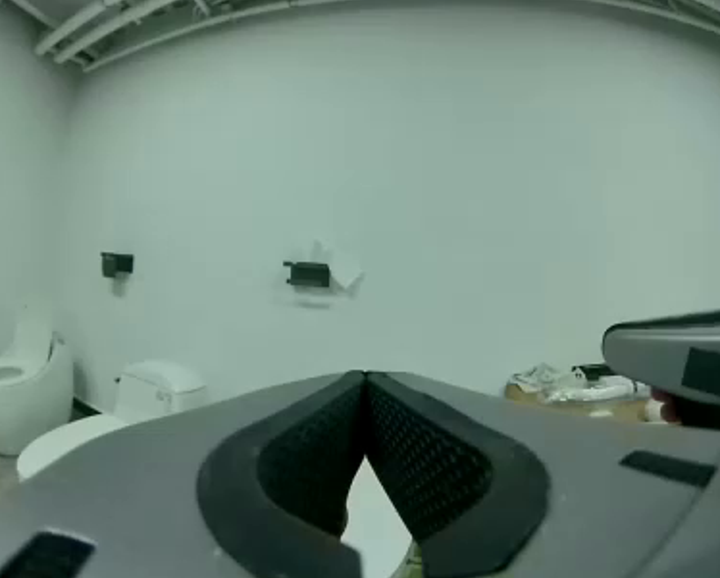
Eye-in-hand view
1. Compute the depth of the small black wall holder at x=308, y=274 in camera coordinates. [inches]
~45.4 in
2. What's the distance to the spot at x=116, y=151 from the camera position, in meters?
~1.335 m
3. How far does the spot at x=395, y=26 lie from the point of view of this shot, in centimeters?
~105.2 cm
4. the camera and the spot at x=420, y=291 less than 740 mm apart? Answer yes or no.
No
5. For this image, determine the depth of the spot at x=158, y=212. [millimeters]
~1290 mm
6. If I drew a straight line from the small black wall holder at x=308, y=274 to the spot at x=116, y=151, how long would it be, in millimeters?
~1492 mm
